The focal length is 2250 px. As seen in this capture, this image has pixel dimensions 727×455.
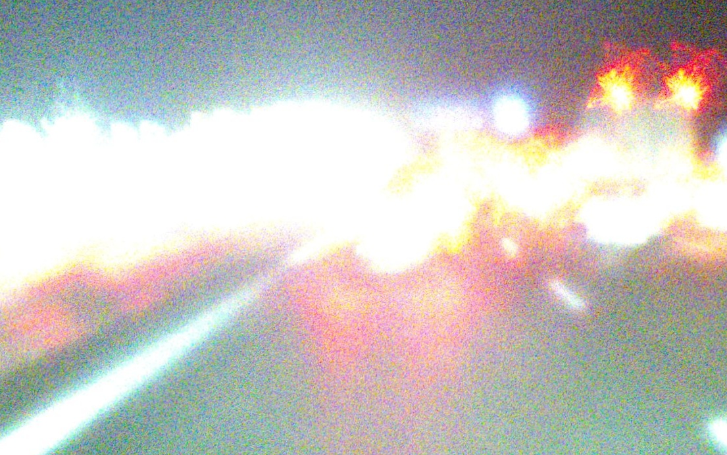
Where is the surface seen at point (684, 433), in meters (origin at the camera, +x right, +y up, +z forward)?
(1.89, -1.20, 13.21)

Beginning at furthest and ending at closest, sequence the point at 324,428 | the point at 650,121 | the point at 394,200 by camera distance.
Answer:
1. the point at 650,121
2. the point at 394,200
3. the point at 324,428

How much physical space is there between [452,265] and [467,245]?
31 centimetres

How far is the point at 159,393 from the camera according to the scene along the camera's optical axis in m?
15.9

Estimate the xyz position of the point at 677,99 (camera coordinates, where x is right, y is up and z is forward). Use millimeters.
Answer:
(10192, 4114, 72937)

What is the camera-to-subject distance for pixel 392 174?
29123 millimetres

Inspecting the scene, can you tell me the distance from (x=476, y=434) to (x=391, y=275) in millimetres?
15960

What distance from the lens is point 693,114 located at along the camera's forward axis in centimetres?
7284

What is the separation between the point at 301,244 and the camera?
2912 cm

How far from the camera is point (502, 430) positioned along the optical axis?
13.4 m

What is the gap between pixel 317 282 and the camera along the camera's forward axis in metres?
29.1

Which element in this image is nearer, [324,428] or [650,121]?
[324,428]

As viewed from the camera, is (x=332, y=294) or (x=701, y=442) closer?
(x=701, y=442)

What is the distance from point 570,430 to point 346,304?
1567 centimetres

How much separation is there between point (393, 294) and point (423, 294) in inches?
15.5

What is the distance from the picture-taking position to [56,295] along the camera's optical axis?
2926cm

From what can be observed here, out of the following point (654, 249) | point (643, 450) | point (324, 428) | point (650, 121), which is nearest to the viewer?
point (643, 450)

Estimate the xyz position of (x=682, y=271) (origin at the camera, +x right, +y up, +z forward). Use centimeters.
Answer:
(568, -78, 3992)

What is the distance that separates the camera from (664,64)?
72785 millimetres

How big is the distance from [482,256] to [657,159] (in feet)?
146

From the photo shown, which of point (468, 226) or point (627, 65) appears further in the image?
point (627, 65)

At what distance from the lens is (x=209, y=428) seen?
13.3m

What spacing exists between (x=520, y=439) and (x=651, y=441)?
792mm
